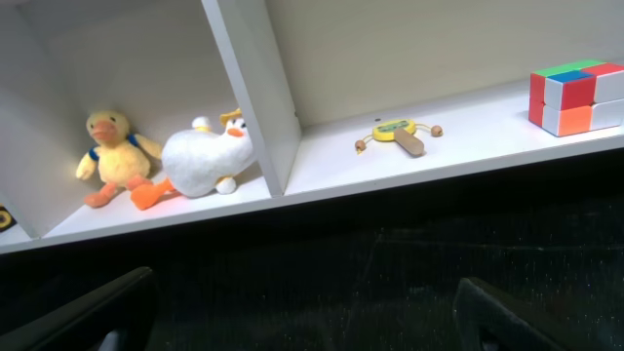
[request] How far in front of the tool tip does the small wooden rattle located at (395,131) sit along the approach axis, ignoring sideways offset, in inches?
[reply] 10.9 inches
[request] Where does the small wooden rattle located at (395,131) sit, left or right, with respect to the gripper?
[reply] right
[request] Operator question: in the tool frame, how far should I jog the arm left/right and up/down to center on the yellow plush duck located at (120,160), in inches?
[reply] left: 10.3 inches; down: 4.2 inches
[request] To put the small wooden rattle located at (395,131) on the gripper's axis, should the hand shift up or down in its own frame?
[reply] down
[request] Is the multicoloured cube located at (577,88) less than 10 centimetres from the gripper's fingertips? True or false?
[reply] false
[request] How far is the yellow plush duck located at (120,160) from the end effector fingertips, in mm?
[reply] 419 millimetres
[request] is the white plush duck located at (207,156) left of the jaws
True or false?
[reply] true
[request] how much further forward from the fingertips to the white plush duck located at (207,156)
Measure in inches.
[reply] 9.2 inches
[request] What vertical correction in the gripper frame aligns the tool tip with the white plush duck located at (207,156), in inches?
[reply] down: 2.6 inches
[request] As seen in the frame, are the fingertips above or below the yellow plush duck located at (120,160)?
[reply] below
